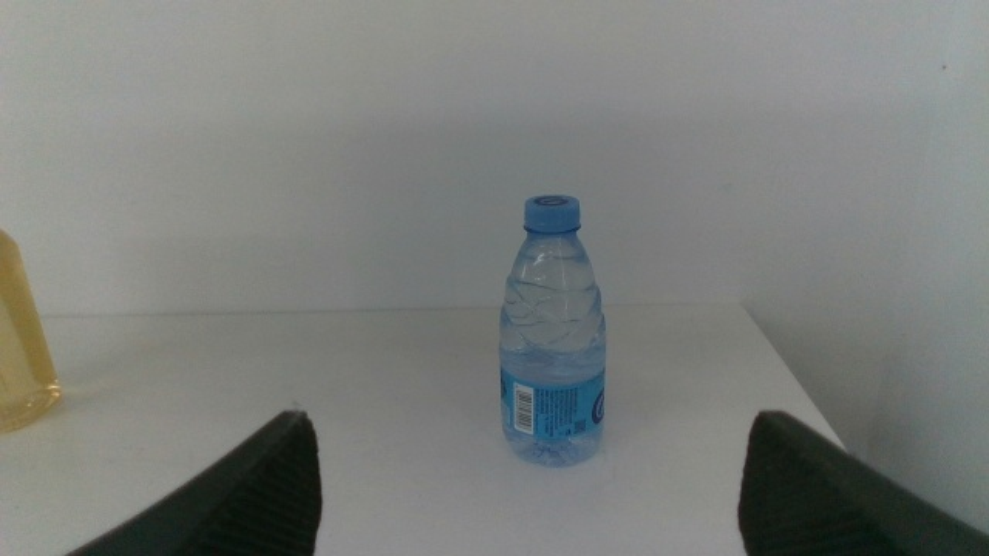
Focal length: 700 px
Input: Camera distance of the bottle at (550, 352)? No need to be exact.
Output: Measured from the camera, the bottle at (550, 352) is 40 centimeters away.
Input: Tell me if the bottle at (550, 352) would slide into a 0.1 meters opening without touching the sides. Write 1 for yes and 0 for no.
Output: 1
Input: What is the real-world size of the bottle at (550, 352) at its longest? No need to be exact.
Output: Physically, the bottle at (550, 352) is about 16 centimeters in length.
